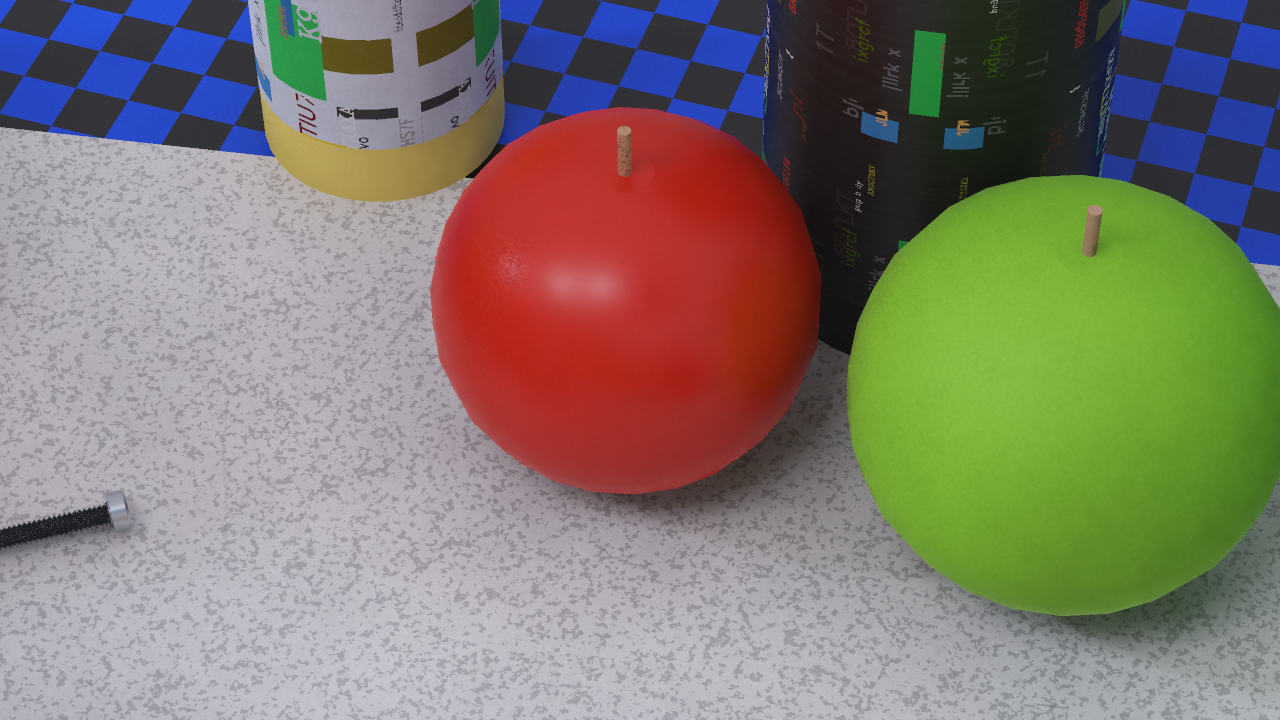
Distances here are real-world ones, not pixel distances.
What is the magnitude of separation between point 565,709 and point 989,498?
0.088 metres

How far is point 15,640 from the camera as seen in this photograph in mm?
591

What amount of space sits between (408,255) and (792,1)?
0.365 ft

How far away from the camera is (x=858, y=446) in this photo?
0.576 meters

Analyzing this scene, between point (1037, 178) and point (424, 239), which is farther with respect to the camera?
point (424, 239)

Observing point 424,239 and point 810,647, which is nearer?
point 810,647

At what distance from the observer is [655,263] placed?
1.861 ft

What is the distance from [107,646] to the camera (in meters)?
0.590

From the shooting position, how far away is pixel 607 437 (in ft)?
1.888

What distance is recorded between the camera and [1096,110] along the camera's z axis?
602 mm

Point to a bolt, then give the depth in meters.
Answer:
(71,522), 0.603 meters

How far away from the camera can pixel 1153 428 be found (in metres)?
0.543

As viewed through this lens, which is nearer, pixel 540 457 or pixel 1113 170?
pixel 540 457

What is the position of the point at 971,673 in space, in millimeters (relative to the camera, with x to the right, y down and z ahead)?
(60, 57, 585)

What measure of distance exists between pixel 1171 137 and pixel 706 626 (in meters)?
0.163

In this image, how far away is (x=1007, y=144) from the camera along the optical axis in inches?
23.21

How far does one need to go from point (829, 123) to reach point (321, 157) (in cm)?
11.9

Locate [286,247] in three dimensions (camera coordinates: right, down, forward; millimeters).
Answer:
(-72, -23, 657)
